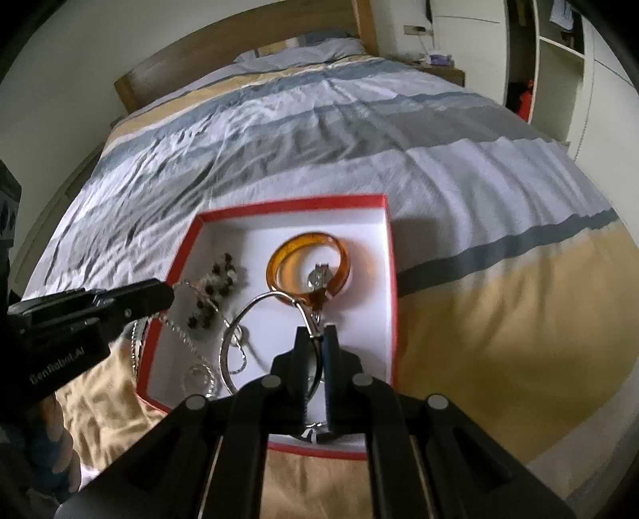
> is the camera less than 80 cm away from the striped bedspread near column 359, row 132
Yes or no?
Yes
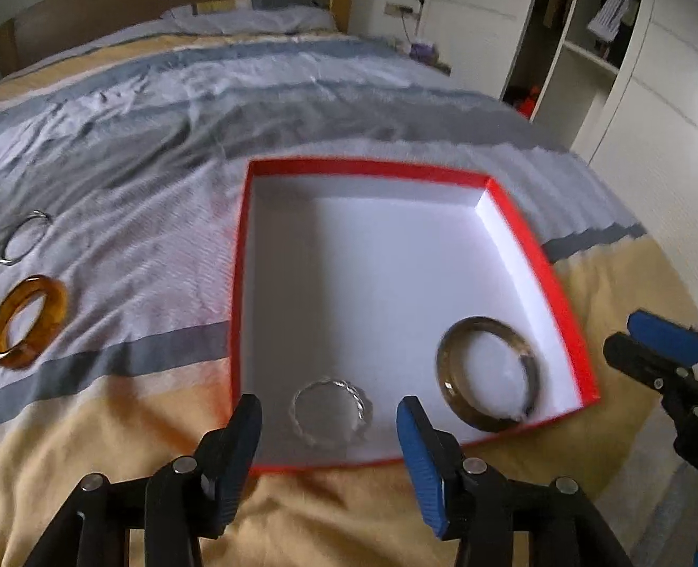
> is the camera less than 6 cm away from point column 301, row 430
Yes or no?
No
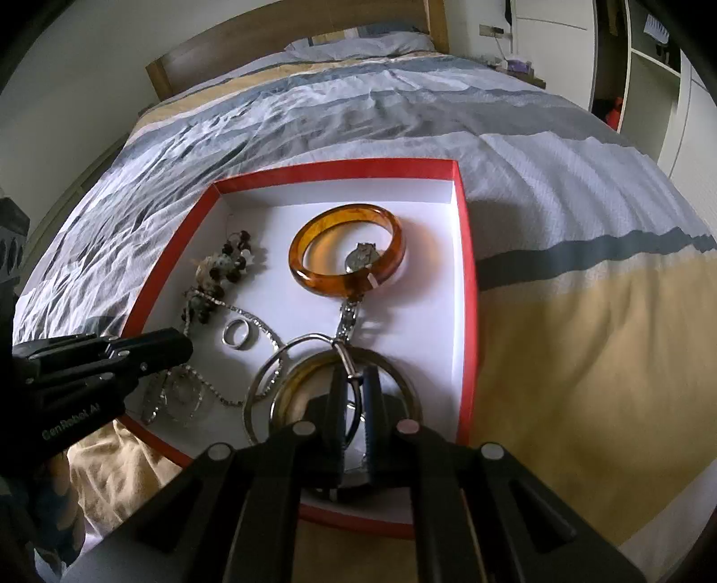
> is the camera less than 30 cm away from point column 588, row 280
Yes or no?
Yes
